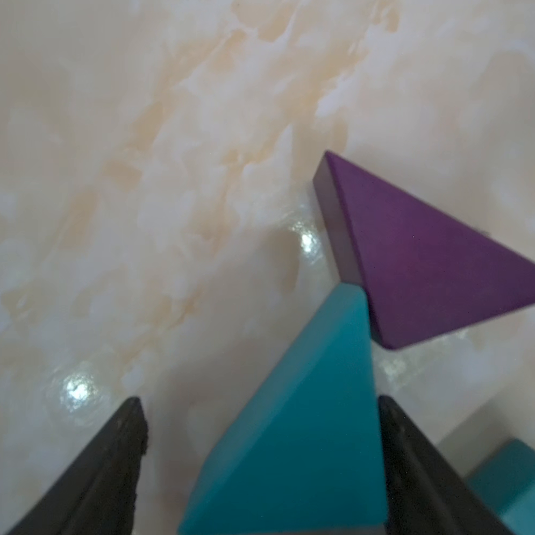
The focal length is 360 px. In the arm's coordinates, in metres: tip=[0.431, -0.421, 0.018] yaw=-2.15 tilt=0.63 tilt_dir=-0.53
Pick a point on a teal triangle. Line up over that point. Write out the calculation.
Teal triangle: pixel (292, 472)
Where the gripper would land: (261, 419)
Error right in the image ≈ 0.006 m
Error up in the image ≈ -0.001 m
Image right, in the arm's axes = (cos(yaw), sin(yaw)) = (cos(-2.15), sin(-2.15)) = (-0.547, -0.837)
Image up, in the arm's axes = (-sin(yaw), cos(yaw)) = (0.837, -0.547)
Move = error right * image right + error up * image up = 0.006 * (-0.547, -0.837) + (-0.001) * (0.837, -0.547) = (-0.004, -0.004) m
Target = tip + move = (0.431, -0.421) + (-0.004, -0.004) = (0.427, -0.425) m
Distance to move = sqrt((-0.004)^2 + (-0.004)^2) = 0.006 m
Lined up before the move (within 0.02 m)? 0.006 < 0.02, so yes
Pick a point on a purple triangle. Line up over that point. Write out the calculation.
Purple triangle: pixel (439, 280)
Where the gripper would land: (261, 419)
Error right in the image ≈ 0.037 m
Error up in the image ≈ 0.034 m
Image right, in the arm's axes = (cos(yaw), sin(yaw)) = (cos(-2.15), sin(-2.15)) = (-0.547, -0.837)
Image up, in the arm's axes = (-sin(yaw), cos(yaw)) = (0.837, -0.547)
Move = error right * image right + error up * image up = 0.037 * (-0.547, -0.837) + 0.034 * (0.837, -0.547) = (0.008, -0.050) m
Target = tip + move = (0.431, -0.421) + (0.008, -0.050) = (0.439, -0.471) m
Distance to move = sqrt(0.008^2 + (-0.050)^2) = 0.051 m
Lined up before the move (within 0.02 m)? 0.051 >= 0.02, so no
